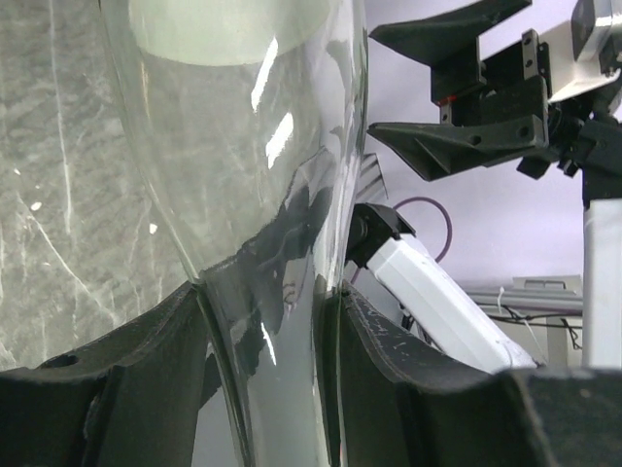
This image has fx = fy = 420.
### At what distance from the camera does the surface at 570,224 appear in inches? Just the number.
26.6

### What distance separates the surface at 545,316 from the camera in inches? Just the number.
28.8

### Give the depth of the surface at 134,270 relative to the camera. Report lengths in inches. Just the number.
15.2

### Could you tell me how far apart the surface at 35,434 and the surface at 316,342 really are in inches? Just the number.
3.8

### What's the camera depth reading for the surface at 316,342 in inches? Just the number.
5.4

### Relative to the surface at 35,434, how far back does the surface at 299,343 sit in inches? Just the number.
3.6

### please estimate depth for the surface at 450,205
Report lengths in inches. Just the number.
30.0

